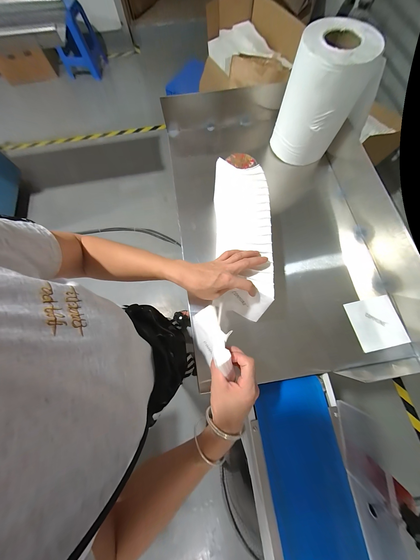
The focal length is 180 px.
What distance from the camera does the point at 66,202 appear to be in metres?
1.691

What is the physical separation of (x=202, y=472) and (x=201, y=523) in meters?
1.266

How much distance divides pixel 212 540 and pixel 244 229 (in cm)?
158.7

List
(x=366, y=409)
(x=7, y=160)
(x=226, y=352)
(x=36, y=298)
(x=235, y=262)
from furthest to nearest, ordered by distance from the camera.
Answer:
(x=7, y=160) → (x=366, y=409) → (x=235, y=262) → (x=226, y=352) → (x=36, y=298)

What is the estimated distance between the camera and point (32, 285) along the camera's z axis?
0.175 meters

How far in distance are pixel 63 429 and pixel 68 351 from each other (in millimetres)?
63

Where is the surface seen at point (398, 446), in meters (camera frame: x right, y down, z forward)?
(1.023, 0.907, 0.999)

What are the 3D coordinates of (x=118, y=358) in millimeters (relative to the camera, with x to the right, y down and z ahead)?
(-110, 96, 222)

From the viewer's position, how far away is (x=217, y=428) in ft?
0.895

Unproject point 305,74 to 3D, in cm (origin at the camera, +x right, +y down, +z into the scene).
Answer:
(21.9, -47.2, 42.2)

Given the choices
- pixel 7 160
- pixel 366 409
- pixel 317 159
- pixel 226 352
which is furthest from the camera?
pixel 7 160

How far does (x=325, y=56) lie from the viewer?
38.4 centimetres

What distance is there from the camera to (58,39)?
2.444 feet

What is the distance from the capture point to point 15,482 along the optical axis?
12.5 cm

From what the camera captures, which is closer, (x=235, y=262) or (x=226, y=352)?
(x=226, y=352)

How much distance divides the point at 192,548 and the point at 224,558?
0.169m

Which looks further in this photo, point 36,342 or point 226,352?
point 226,352

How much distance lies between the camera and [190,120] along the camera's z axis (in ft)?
2.035

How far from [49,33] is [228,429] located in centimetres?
145.5

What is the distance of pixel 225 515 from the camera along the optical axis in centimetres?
99.3

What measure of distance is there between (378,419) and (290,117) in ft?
5.459

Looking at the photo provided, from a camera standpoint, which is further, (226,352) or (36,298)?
(226,352)

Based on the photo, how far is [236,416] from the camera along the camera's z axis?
26.9 cm
